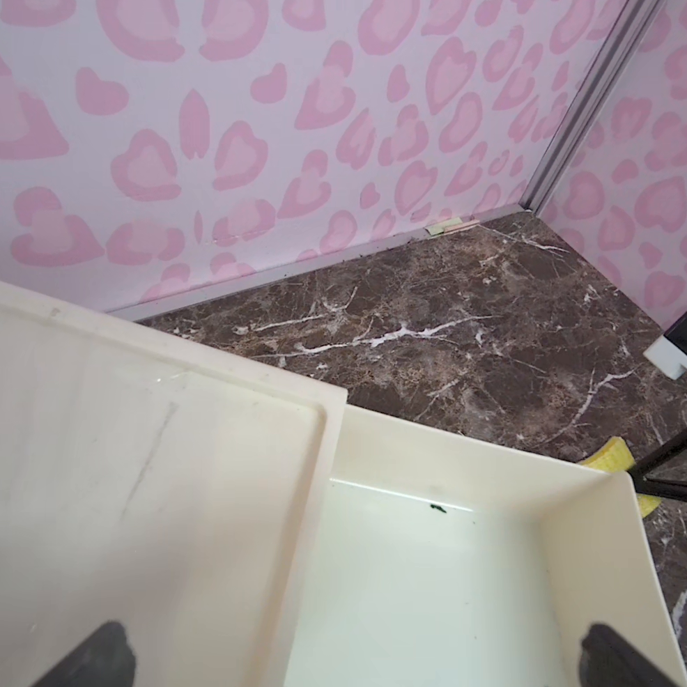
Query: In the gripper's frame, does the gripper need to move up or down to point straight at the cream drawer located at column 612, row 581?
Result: Down.
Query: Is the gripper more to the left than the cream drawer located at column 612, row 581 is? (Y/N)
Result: Y.
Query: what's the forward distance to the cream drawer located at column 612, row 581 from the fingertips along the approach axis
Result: 9cm.
